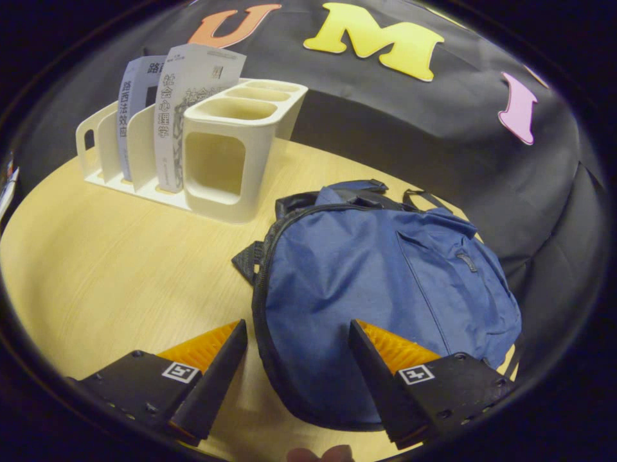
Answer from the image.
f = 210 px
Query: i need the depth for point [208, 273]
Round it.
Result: The camera is 22 cm from point [208, 273].
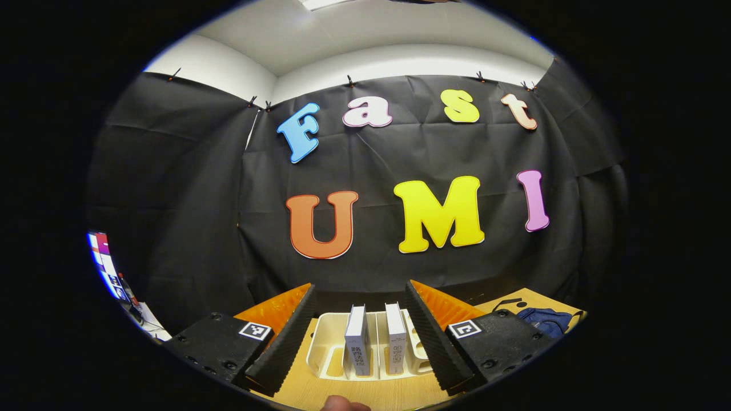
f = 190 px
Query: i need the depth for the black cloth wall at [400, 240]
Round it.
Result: The camera is 66 cm from the black cloth wall at [400, 240].
